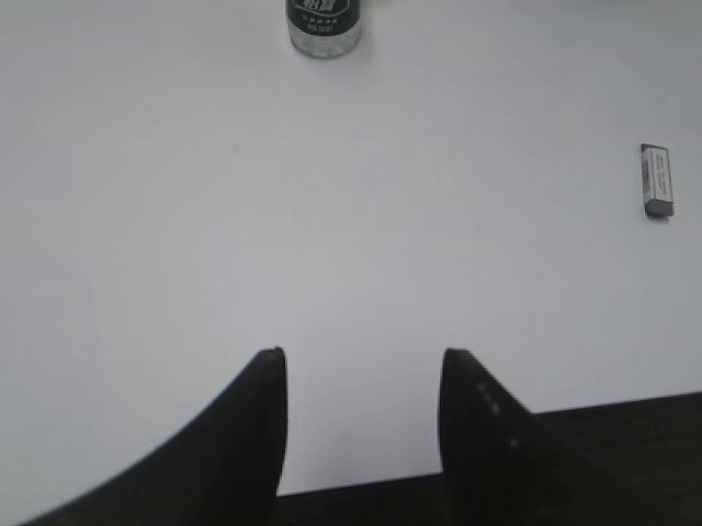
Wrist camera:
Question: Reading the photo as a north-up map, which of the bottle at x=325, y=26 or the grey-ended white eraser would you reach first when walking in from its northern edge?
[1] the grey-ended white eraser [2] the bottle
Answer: [2] the bottle

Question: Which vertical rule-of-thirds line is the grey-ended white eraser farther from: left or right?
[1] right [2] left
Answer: [2] left

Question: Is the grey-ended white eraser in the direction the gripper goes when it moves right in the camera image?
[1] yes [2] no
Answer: [1] yes

